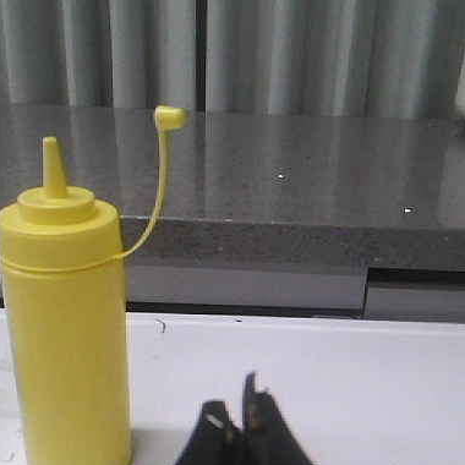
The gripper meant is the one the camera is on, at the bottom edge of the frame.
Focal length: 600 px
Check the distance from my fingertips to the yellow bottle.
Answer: ~19.7 centimeters.
